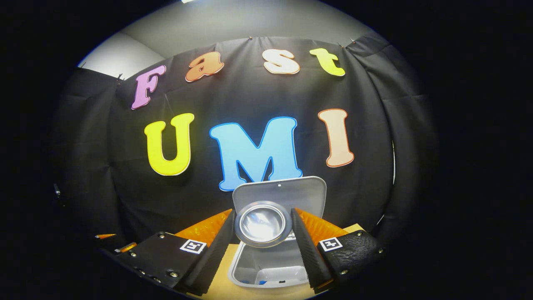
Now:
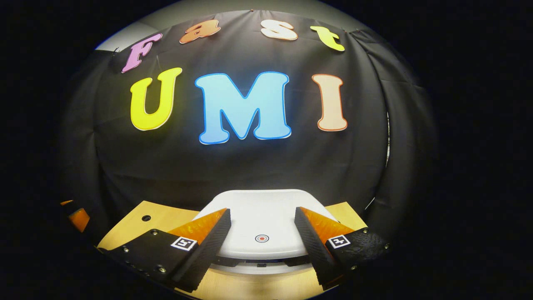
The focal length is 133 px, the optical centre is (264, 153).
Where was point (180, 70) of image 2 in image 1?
[192, 116]
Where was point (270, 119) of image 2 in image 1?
[282, 165]
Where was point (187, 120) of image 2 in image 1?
[205, 167]
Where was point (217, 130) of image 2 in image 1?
[235, 178]
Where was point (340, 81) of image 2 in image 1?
[345, 113]
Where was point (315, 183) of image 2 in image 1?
[328, 213]
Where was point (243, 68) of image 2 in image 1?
[252, 113]
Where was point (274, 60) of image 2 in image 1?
[280, 102]
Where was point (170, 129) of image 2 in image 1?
[190, 175]
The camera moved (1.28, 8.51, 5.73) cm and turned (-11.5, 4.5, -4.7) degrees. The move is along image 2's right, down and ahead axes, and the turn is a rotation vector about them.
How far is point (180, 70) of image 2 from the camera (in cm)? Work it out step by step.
Same point in image 1: (192, 116)
Lens distortion: too large to triangulate
Depth by eye ≈ 35.9 cm
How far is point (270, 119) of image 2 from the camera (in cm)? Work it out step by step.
Same point in image 1: (282, 165)
Lens distortion: too large to triangulate
Depth by eye ≈ 47.0 cm
